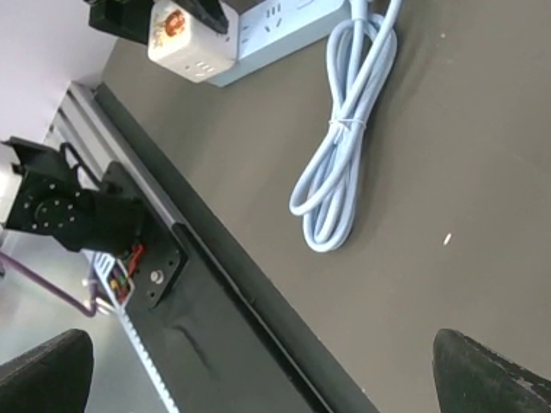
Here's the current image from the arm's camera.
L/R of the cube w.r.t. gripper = left
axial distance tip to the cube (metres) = 0.359
